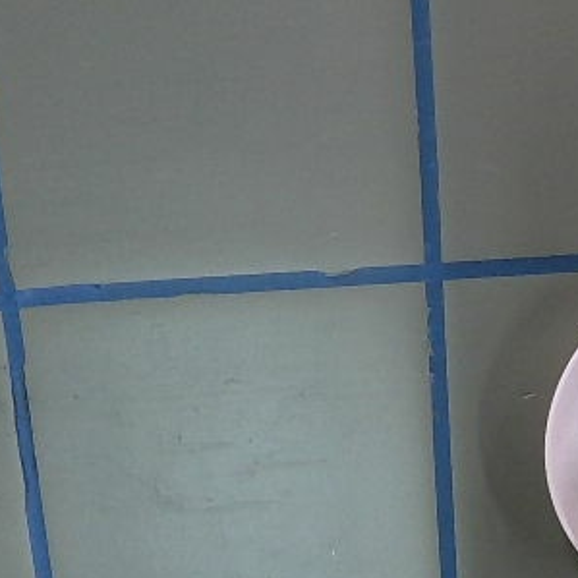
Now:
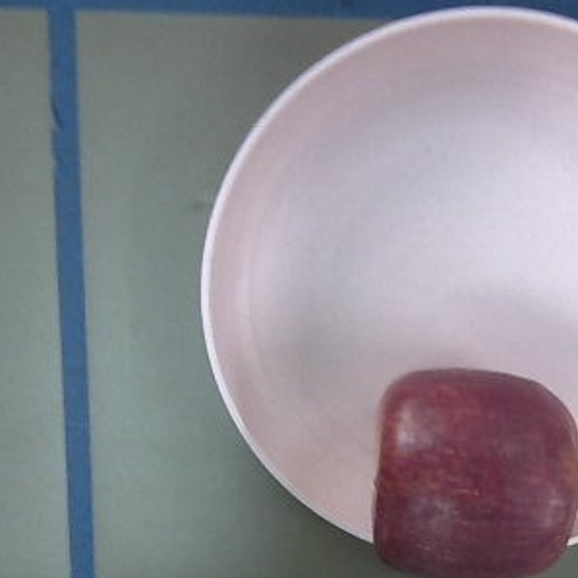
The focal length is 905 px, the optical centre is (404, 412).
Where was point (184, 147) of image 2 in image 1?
[514, 360]
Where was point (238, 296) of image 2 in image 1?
[561, 453]
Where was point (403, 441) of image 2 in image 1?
out of view
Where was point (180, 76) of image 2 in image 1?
[511, 316]
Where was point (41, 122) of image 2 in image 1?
[423, 353]
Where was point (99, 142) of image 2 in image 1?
[460, 362]
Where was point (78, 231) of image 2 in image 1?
[446, 418]
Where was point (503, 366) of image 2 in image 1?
out of view
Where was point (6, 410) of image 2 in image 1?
[399, 539]
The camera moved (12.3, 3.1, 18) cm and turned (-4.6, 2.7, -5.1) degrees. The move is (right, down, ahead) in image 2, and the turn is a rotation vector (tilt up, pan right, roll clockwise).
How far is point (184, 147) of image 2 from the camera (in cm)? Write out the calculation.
Match in image 1: (514, 360)
Lens distortion: small
With the camera's turn undone = (514, 360) rotated by (4.6, -2.7, 5.1) degrees = (479, 295)
Disparity in x = 479 - 184 = 295 px
Pixels from centre = 479 - 404 = 75 px
Depth = (focal length * move right - pixels from centre * move ahead) / disparity = (905 * 12.3 - 75 * 18) / 295 = (11131.5 - 1350) / 295 = 9781.5 / 295 = 33.2 cm
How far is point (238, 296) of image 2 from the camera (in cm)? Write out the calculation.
Match in image 1: (561, 453)
Lens distortion: small
With the camera's turn undone = (561, 453) rotated by (4.6, -2.7, 5.1) degrees = (516, 392)
Disparity in x = 516 - 238 = 278 px
Pixels from centre = 516 - 404 = 112 px
Depth = (focal length * move right - pixels from centre * move ahead) / disparity = (905 * 12.3 - 112 * 18) / 278 = (11131.5 - 2016) / 278 = 9115.5 / 278 = 32.8 cm
